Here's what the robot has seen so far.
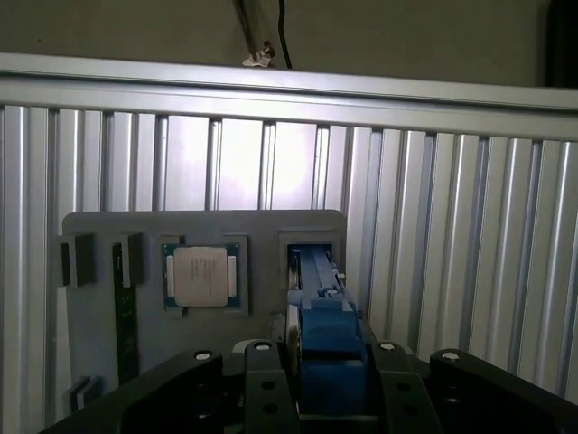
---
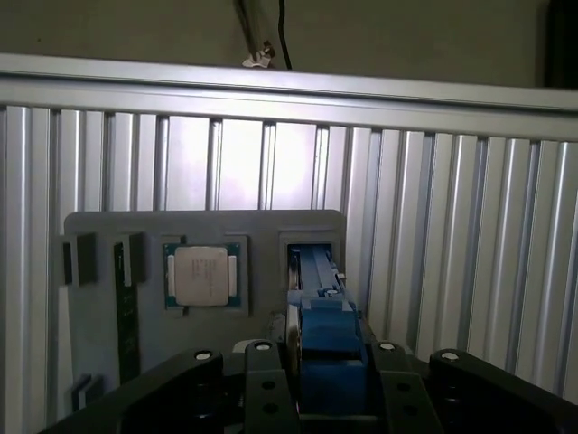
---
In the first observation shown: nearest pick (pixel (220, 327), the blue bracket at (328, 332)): the blue bracket at (328, 332)
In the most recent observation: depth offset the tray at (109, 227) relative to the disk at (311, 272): 2.7 inches
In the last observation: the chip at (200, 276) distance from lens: 9.8 inches
